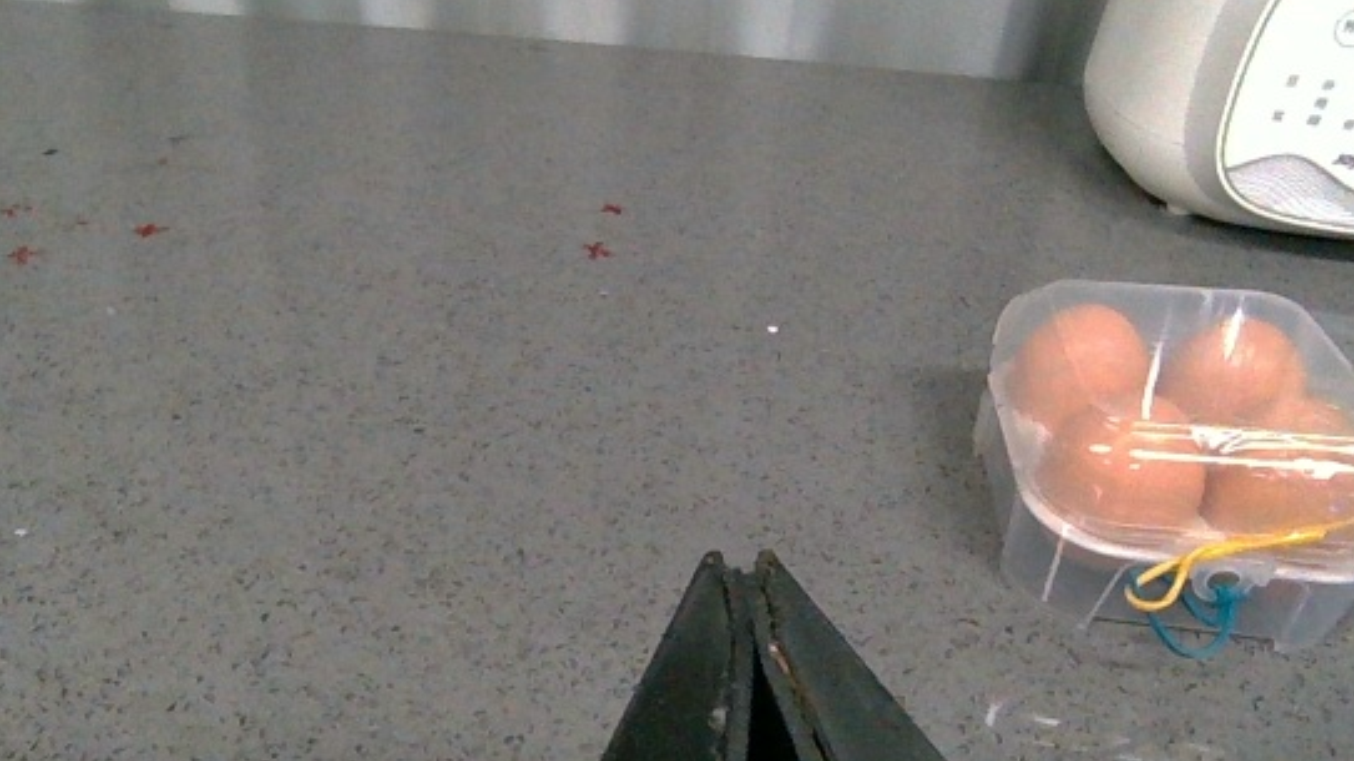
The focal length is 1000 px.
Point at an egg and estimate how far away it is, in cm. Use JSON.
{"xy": [1080, 358], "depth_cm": 30.6}
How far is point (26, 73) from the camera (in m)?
0.65
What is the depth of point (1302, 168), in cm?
47.3
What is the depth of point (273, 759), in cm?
24.2
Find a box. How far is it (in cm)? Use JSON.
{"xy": [1180, 425], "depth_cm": 26.9}
